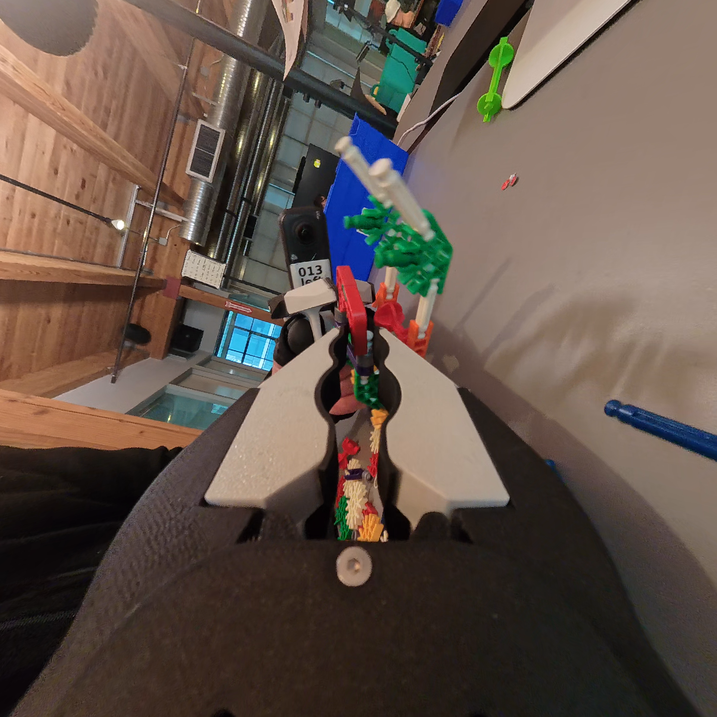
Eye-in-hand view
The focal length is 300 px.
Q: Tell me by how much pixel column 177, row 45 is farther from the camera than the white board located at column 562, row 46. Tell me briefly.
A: 3.2 m, approximately.
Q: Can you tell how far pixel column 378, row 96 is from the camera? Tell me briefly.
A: 2.6 m, roughly.
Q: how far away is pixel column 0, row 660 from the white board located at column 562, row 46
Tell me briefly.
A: Straight line: 0.5 m.
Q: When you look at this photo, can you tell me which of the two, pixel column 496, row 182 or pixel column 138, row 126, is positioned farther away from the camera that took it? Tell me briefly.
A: Looks like pixel column 138, row 126.
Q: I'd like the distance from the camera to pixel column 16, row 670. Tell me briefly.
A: I'd estimate 0.2 m.
